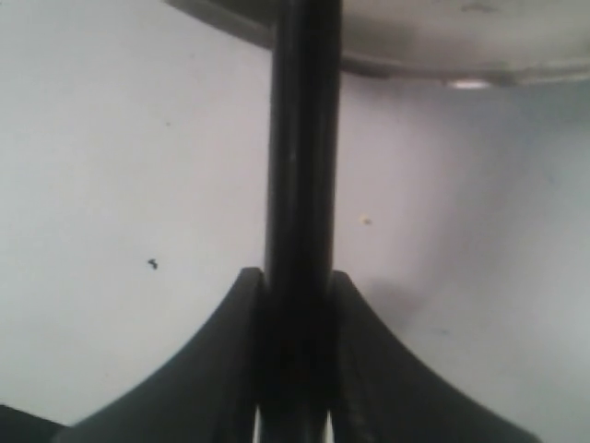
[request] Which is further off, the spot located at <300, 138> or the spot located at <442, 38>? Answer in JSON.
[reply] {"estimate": "spot located at <442, 38>"}
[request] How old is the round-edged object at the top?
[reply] Can't tell from the photo.
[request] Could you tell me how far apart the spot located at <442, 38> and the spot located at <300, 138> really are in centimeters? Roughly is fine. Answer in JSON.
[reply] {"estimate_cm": 5}
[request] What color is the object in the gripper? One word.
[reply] Black
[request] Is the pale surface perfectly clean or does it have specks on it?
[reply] It has a few small specks on it.
